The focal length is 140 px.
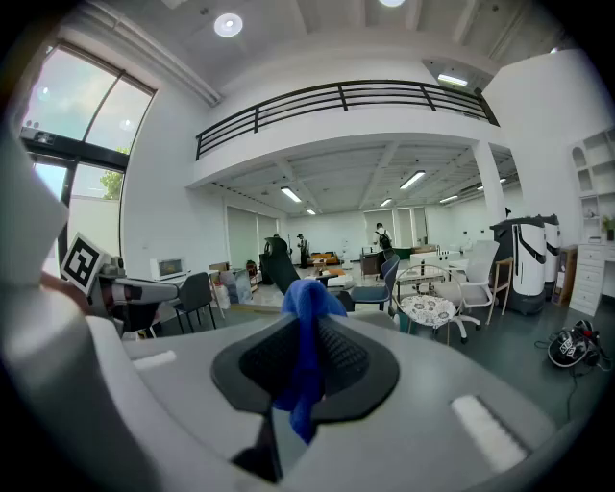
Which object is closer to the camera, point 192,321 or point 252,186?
point 192,321

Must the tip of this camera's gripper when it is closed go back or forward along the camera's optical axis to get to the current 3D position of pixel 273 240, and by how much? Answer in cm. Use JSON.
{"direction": "forward", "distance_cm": 116.1}

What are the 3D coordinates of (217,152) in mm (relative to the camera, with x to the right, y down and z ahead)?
(-1633, -1619, 2080)

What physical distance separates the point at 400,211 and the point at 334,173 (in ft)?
11.014

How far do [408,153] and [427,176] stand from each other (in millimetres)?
1749

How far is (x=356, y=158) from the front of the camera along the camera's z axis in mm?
2578

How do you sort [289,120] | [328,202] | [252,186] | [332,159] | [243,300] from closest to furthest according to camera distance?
[289,120]
[332,159]
[243,300]
[252,186]
[328,202]

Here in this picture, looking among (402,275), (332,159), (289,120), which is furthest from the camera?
(332,159)

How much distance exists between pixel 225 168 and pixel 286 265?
1976 mm

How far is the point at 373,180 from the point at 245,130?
10.188ft

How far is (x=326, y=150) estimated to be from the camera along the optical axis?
230.8 centimetres

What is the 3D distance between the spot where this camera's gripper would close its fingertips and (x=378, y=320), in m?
0.471

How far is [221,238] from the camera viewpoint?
3351 mm

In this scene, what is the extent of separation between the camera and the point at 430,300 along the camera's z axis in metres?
0.932

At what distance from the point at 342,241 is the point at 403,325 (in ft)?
13.861

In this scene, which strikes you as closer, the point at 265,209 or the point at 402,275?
the point at 402,275

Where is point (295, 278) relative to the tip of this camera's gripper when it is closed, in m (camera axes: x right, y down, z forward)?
(-0.131, 0.288, 1.287)

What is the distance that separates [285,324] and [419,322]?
1.045 metres

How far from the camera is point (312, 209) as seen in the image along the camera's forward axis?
524.0cm

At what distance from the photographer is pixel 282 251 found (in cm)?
135.4

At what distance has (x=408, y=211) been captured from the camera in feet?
15.750

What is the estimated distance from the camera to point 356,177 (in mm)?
3518

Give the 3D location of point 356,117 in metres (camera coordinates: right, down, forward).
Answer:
(0.629, -1.708, 1.560)

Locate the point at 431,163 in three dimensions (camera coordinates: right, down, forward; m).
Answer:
(2.895, -1.886, 2.578)

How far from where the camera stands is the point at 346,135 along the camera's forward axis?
1611 mm

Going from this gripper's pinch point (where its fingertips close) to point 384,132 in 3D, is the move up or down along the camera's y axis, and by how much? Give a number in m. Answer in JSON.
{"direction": "up", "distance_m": 1.504}

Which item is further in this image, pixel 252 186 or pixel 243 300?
pixel 252 186
